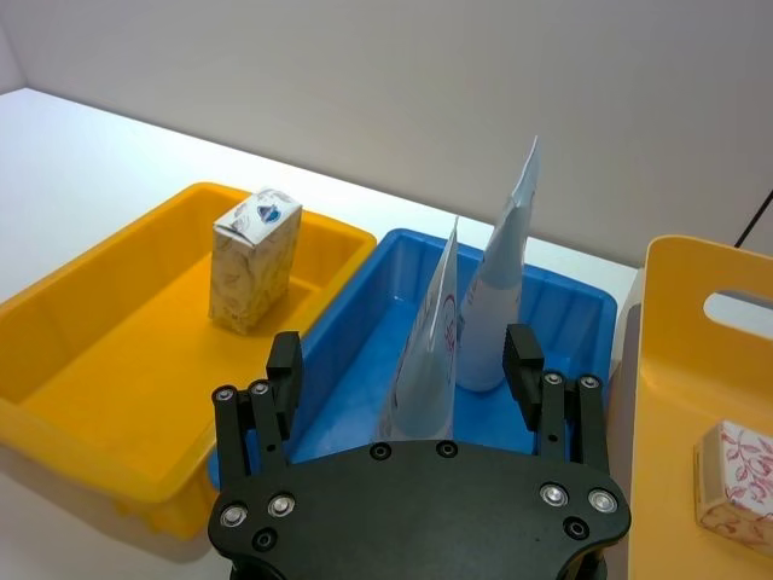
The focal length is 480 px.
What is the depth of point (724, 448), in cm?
29.3
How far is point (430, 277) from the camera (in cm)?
38.2
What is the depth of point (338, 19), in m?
0.47
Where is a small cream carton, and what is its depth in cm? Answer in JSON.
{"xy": [253, 260], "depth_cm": 30.7}
